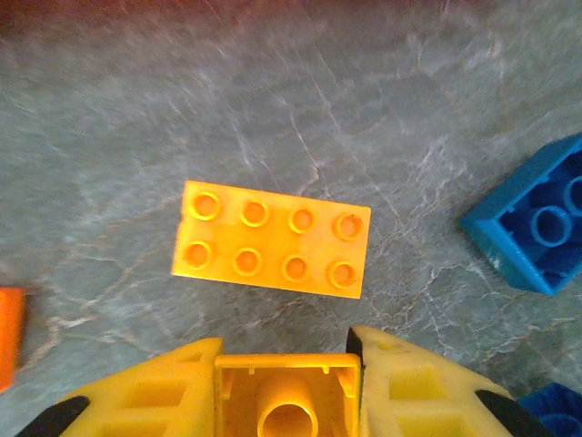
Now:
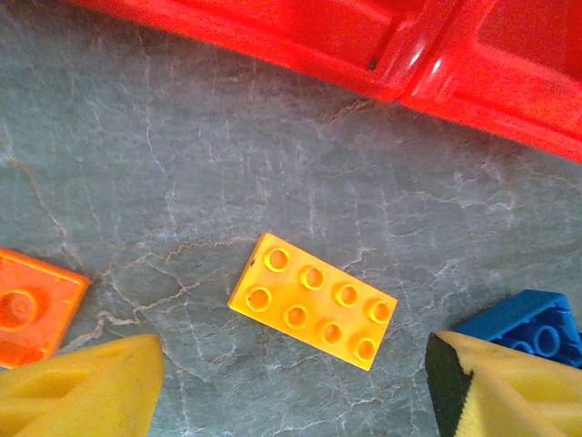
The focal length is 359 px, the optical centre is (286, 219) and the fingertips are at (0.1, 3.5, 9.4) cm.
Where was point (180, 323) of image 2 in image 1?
[136, 307]
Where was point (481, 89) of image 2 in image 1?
out of view
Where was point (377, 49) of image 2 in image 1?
out of view
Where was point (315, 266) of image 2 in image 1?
[252, 199]
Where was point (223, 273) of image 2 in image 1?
[163, 241]
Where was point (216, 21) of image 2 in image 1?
out of view
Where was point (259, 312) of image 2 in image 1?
[202, 269]
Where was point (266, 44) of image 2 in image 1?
out of view
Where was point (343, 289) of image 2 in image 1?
[294, 215]
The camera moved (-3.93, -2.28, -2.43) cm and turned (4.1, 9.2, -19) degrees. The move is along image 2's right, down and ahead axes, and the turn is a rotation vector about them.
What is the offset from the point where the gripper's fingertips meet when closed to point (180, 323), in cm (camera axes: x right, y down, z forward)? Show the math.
Same point in image 1: (136, 307)
Lens distortion: small
Without the rotation = (136, 307) rotated by (-4.1, -9.2, 19) degrees = (32, 274)
Shift in x = 32 - 180 = -148 px
Pixels from centre = 32 - 286 = -254 px
Depth = (focal length × move right - pixels from centre × move ahead) / shift = (359 × (-3.93) - (-254) × (-2.43)) / (-148) = (-1410.87 - 617.22) / (-148) = -2028.09 / (-148) = 13.7 cm
Right of the camera = (x - centre x) × depth / focal length = (180 - 286) × 13.7 / 359 = -4.0 cm
Down from the camera = (y - centre y) × depth / focal length = (323 - 219) × 13.7 / 359 = 4.0 cm
From the fingertips = (right, down, depth) - fingertips = (-4.0, 4.0, 13.7) - (0.1, 3.5, 9.4) = (-4.1, 0.5, 4.3) cm
If I closed now, would that point be between the fingertips? no
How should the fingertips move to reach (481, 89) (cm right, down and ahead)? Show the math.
Same point in image 1: out of view, so can't triangulate
Depth by eye ≈ 13.4 cm
Right of the camera = (x - centre x) × depth / focal length = (481 - 286) × 13.4 / 359 = 7.3 cm
Down from the camera = (y - centre y) × depth / focal length = (89 - 219) × 13.4 / 359 = -4.9 cm
From the fingertips = (right, down, depth) - fingertips = (7.3, -4.9, 13.4) - (0.1, 3.5, 9.4) = (7.2, -8.4, 4.0) cm
If I closed now, would that point be between the fingertips? no
